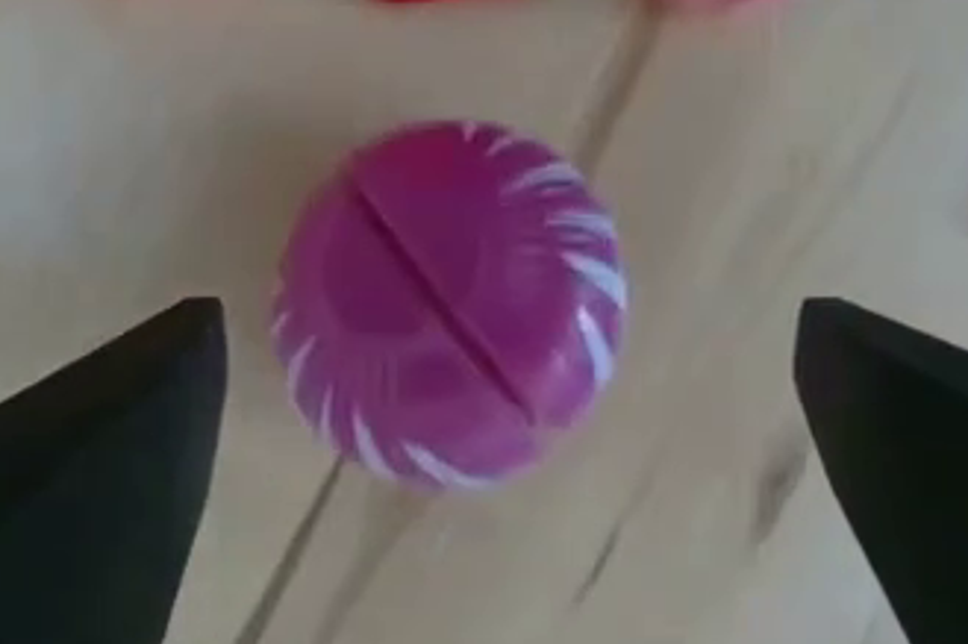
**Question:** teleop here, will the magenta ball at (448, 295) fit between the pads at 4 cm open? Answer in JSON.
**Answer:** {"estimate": false}

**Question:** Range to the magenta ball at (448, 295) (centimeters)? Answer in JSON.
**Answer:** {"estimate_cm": 13}

